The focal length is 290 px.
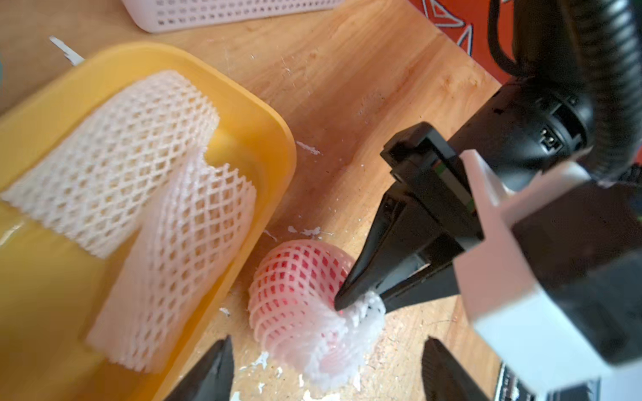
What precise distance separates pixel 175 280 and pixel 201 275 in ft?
0.050

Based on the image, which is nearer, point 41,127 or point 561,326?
point 561,326

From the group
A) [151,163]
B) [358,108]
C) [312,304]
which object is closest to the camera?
[312,304]

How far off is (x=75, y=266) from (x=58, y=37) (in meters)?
0.207

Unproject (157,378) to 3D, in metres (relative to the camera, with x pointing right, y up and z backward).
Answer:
(-0.100, -0.101, -0.182)

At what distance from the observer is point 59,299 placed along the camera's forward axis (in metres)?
0.202

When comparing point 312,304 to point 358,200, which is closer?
point 312,304

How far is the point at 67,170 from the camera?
0.621ft

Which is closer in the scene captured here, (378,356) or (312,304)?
(312,304)

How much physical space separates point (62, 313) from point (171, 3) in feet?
0.846

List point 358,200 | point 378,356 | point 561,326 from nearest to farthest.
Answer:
point 561,326, point 378,356, point 358,200

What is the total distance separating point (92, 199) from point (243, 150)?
12.4cm

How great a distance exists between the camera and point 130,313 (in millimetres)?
183

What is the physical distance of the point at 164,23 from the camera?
28.9cm

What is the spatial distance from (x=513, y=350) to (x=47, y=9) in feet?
1.385

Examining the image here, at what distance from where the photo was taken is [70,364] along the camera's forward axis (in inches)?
7.59

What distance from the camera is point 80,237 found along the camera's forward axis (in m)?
0.195

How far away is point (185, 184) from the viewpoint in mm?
203

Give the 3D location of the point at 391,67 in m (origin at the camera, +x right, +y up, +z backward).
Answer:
(0.106, 0.187, -0.420)

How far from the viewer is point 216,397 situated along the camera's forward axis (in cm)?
8.6

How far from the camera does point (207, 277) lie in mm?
196

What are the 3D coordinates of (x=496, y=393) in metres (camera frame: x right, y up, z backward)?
(0.177, -0.181, -0.289)
